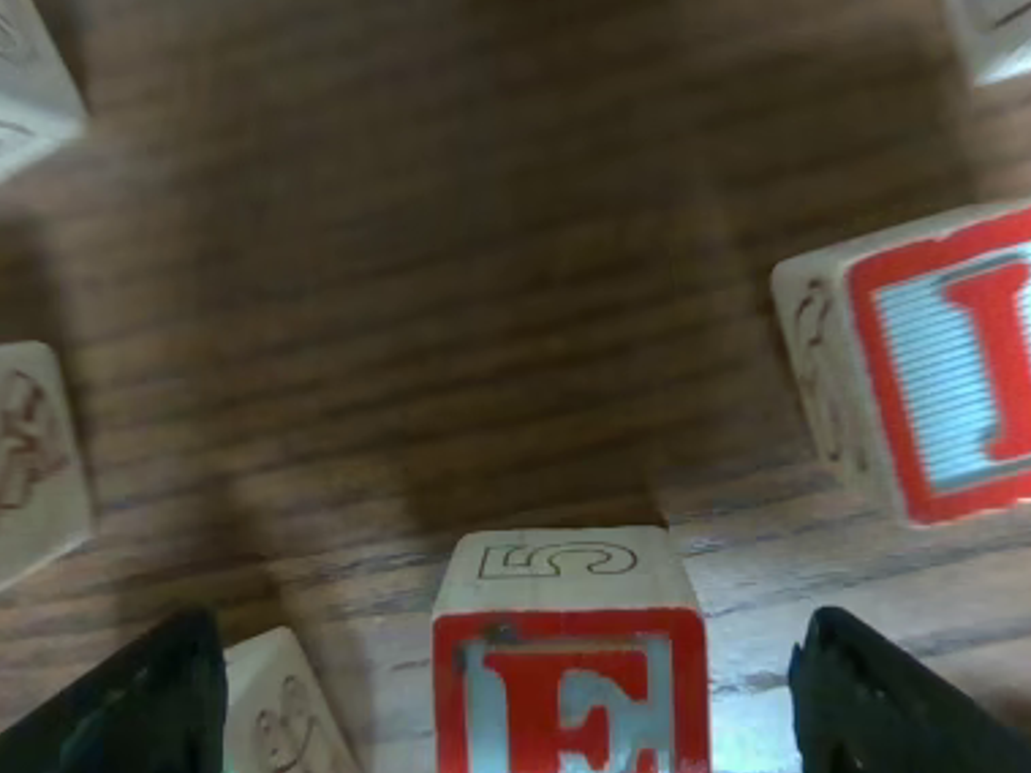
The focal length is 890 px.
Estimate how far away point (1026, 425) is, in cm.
9.0
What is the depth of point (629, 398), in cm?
12.3
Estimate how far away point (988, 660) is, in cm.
12.2
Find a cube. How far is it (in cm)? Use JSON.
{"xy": [569, 630], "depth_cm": 9.4}
